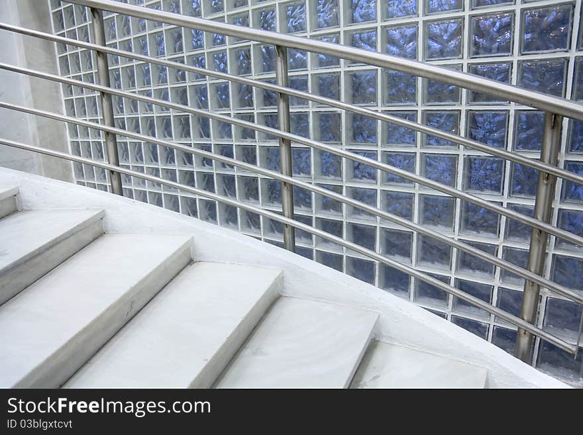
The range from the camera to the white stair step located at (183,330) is 1988 mm.
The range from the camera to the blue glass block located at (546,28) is 2679 mm.
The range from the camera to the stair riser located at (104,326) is 1938 mm.
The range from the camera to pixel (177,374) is 1789 mm.
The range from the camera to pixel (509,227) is 3032 mm.
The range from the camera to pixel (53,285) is 2114 mm.
